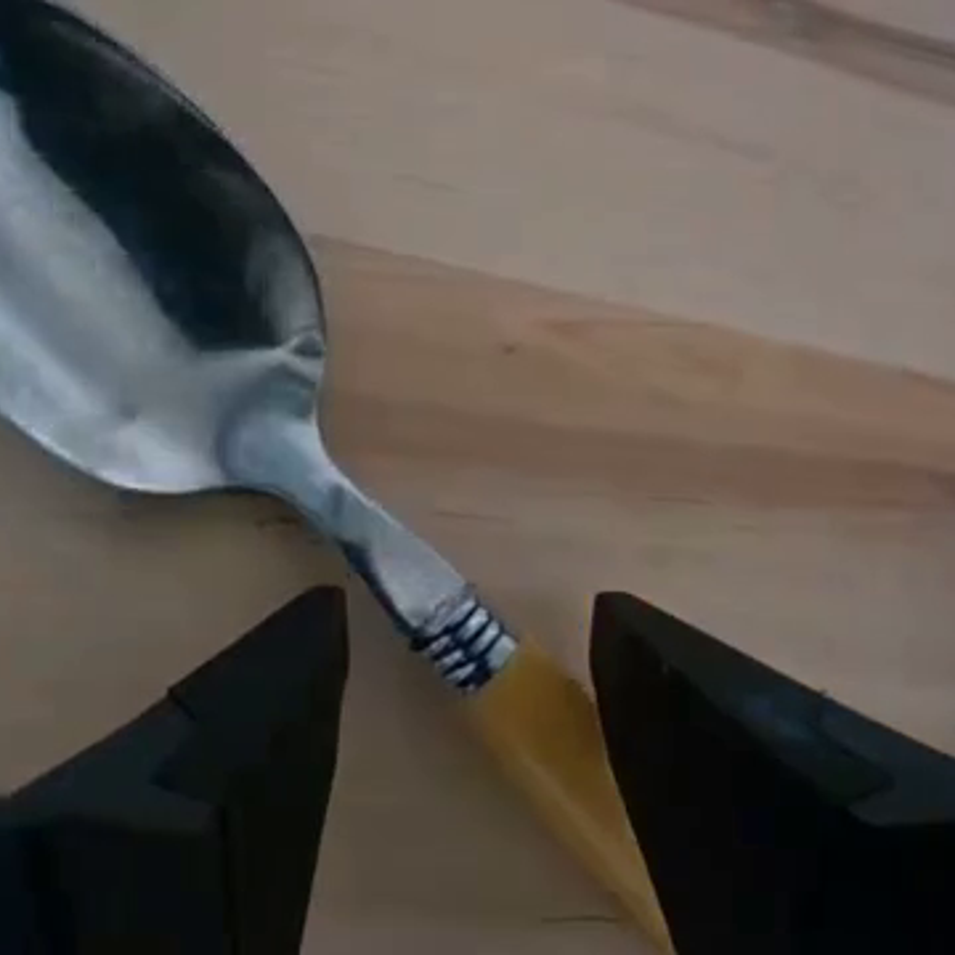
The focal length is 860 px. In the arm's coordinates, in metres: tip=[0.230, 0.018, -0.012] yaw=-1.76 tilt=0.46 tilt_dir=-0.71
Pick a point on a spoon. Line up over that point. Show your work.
Spoon: at (94, 253)
Going straight down, the gripper lands at: (478, 635)
Error right in the picture ≈ -0.047 m
Error up in the picture ≈ 0.044 m
Picture right, in the arm's axes = (cos(yaw), sin(yaw)) = (cos(-1.76), sin(-1.76)) = (-0.188, -0.982)
Picture up, in the arm's axes = (-sin(yaw), cos(yaw)) = (0.982, -0.188)
Move = error right · picture right + error up · picture up = -0.047 · (-0.188, -0.982) + 0.044 · (0.982, -0.188) = (0.052, 0.038) m
Goal = tip + move = (0.230, 0.018) + (0.052, 0.038) = (0.282, 0.056) m
Length of the move = √(0.052² + 0.038²) = 0.064 m
Lined up already (within 0.02 m)? 0.064 ≥ 0.02, so no
